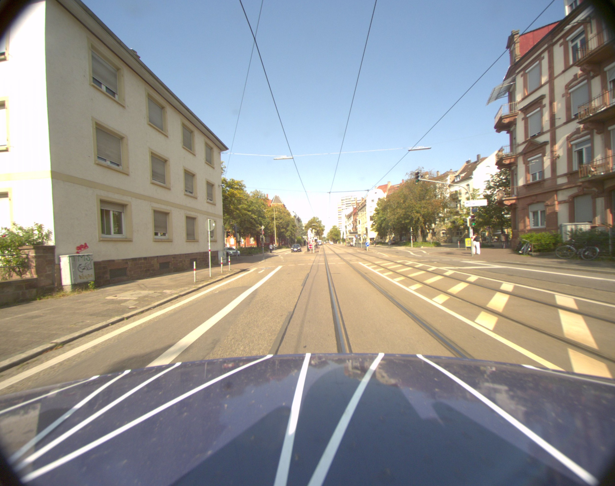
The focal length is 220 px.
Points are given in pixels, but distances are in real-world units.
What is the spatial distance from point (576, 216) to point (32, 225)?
93.7ft

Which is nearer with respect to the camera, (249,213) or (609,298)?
(609,298)

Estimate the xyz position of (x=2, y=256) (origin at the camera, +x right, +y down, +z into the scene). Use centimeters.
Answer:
(-895, 33, 631)

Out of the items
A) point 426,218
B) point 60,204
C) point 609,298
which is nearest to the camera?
point 609,298

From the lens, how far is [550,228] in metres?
16.3

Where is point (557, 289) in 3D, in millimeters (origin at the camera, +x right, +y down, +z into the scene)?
(7291, 1277, 6323)

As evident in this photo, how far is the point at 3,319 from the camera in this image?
5.34m

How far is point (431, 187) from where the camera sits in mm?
35738

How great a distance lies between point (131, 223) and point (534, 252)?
23.0 metres

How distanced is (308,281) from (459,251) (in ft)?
70.1

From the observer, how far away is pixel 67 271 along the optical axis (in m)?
7.06

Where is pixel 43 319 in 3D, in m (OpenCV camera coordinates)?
(-6.55, 1.82, 5.32)

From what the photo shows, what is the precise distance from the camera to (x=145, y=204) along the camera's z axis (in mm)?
10681

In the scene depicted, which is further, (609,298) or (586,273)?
(586,273)

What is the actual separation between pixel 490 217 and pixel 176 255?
1262 inches

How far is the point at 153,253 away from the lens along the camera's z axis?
36.5ft

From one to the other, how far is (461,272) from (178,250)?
50.0 ft

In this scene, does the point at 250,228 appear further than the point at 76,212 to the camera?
Yes

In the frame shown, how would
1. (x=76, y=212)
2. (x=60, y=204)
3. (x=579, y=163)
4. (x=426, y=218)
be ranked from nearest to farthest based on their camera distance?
(x=60, y=204), (x=76, y=212), (x=579, y=163), (x=426, y=218)

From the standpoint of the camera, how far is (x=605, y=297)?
212 inches

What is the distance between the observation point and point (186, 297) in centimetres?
765

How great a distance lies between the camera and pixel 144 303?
6593 mm

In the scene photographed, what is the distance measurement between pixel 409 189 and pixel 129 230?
3966 centimetres
